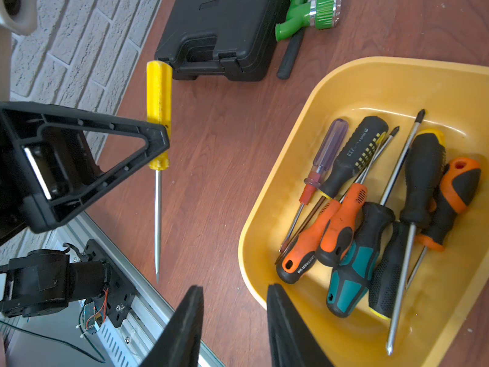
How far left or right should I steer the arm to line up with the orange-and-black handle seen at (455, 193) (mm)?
For the fingers to line up with the orange-and-black handle seen at (455, 193), the hand should shift 184 millimeters to the right.
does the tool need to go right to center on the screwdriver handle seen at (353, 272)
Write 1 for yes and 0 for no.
1
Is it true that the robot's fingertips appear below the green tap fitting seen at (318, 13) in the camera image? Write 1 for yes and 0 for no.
1.
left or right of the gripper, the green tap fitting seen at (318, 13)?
The lateral correction needed for the green tap fitting seen at (318, 13) is to the right.
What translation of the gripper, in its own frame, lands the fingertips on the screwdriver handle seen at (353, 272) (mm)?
Measured from the fingertips in the end effector's frame, the screwdriver handle seen at (353, 272) lies 108 millimeters to the right, 69 millimeters down and 74 millimeters forward.
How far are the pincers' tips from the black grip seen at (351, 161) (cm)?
Straight-line range from the fingertips to the black grip seen at (351, 161): 18.6 centimeters.
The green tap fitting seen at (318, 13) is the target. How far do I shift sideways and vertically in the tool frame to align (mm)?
To center the green tap fitting seen at (318, 13) on the tool axis, the gripper moves 106 millimeters to the right and 151 millimeters up.
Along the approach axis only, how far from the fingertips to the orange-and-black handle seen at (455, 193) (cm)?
Along where the gripper points, the separation between its tips and the orange-and-black handle seen at (455, 193) is 9.0 centimeters.
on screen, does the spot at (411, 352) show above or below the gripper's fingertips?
In the image, the spot at (411, 352) is below the gripper's fingertips.
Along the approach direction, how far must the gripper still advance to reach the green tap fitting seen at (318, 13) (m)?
The approach depth from the fingertips to the green tap fitting seen at (318, 13) is about 0.275 meters.
